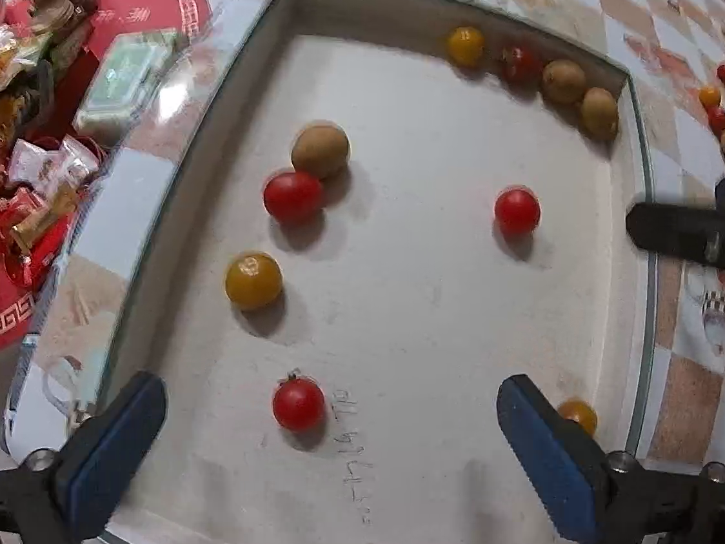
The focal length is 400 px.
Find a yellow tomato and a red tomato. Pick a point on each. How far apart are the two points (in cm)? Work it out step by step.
Yellow tomato: at (253, 275), depth ≈ 14.5 cm
Red tomato: at (292, 197), depth ≈ 15.6 cm
Gap across the image ≈ 3.4 cm
Depth gap = 15.6 - 14.5 = 1.1 cm
Total distance = √(gap across the image² + depth gap²) = √(3.4² + 1.1²) = 3.6 cm
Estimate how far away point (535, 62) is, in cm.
18.3
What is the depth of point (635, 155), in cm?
15.9
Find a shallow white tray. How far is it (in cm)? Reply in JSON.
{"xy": [410, 520], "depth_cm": 13.7}
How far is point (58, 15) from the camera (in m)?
0.393
